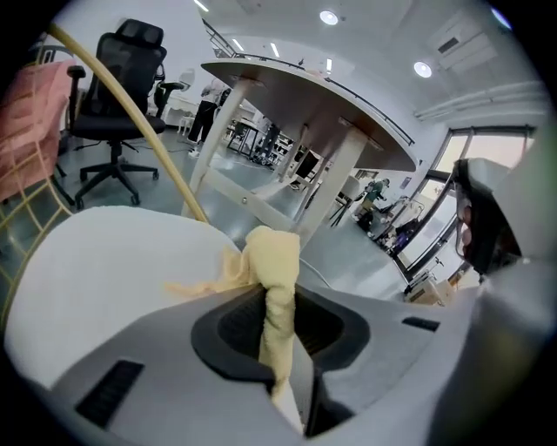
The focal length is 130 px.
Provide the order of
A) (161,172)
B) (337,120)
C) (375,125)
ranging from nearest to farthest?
1. (375,125)
2. (337,120)
3. (161,172)

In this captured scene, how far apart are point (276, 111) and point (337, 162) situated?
1.248 feet

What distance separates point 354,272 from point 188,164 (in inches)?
91.34

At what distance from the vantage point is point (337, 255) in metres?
1.396

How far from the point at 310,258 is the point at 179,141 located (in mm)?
2792

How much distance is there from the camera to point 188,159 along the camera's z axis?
56.28 inches

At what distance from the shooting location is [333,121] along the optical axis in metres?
0.269

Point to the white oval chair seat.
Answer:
(97, 262)

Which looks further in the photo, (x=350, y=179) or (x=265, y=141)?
(x=265, y=141)

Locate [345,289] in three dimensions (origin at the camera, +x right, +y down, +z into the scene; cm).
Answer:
(58.7, 59.6, 97.9)

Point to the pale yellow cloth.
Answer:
(271, 262)

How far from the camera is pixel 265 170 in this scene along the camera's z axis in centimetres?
290.6

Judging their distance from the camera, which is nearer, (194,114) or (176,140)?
(176,140)

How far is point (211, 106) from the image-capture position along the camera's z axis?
183.3 centimetres

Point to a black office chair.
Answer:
(123, 88)

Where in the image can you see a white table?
(305, 97)

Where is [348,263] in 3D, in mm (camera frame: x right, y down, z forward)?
(823, 500, 1377)

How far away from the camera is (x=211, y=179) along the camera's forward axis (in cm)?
38.9

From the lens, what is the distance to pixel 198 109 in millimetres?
1814

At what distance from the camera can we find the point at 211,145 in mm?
336

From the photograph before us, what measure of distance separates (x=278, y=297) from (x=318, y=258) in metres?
1.190
